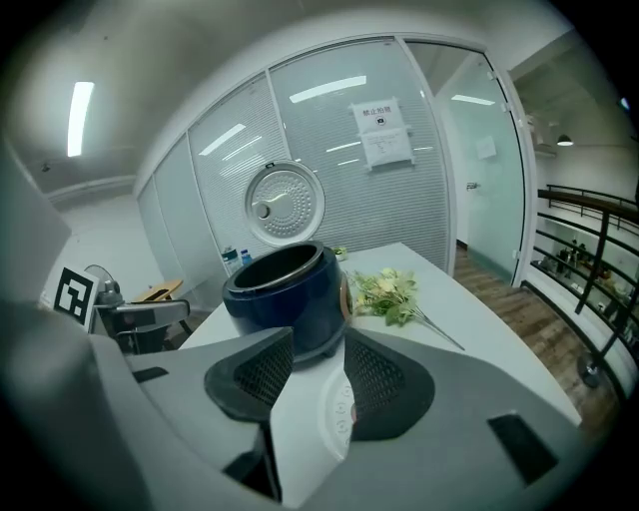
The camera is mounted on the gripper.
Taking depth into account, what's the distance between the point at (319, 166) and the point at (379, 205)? approx 51.6 cm
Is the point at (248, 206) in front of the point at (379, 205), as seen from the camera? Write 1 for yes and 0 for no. 1
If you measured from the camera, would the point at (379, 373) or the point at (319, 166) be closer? The point at (379, 373) is closer.
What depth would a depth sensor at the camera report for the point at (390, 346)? About 7.2 cm.
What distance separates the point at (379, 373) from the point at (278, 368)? Around 6.3 cm.
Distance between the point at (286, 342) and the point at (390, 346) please Approximately 6.8 cm.
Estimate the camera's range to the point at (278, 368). Around 8.4 cm.
